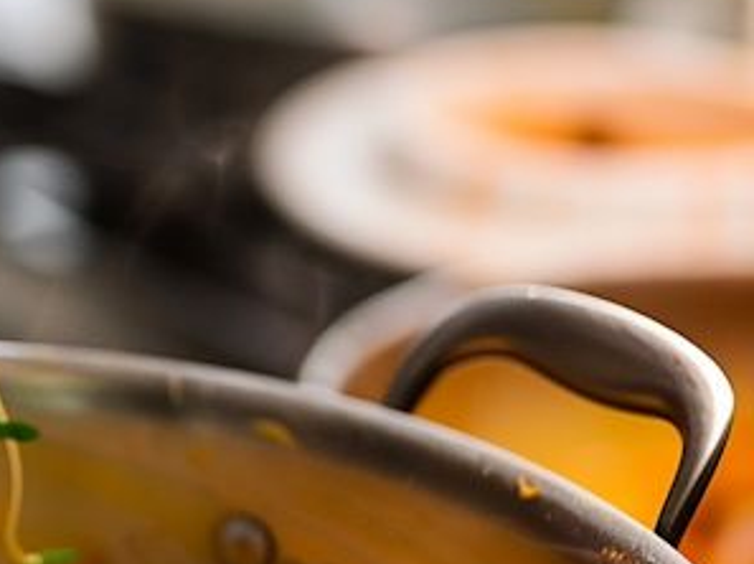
the pot handle @ (590, 372) depth from viewpoint = 0.61 m
